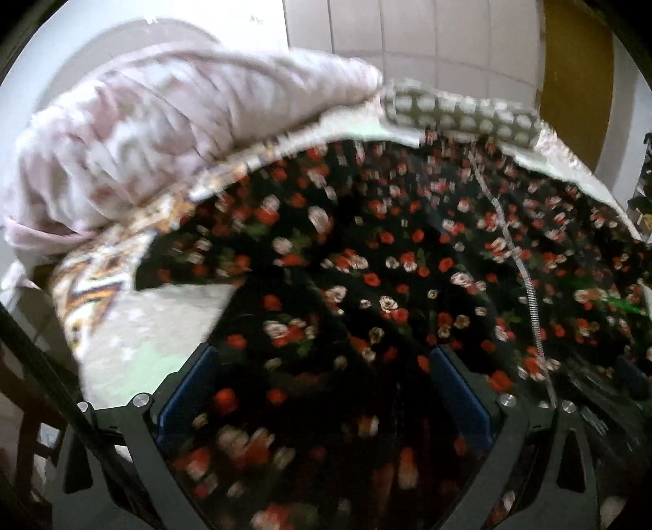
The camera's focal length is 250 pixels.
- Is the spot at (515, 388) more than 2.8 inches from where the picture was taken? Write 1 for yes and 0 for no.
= 1
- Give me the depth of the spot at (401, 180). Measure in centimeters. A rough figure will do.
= 29
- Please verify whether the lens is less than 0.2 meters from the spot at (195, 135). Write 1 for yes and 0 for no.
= 0
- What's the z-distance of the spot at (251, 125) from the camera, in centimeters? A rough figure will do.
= 43
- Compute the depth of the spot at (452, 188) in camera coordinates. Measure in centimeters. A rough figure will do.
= 28
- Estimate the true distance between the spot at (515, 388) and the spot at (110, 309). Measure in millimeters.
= 363
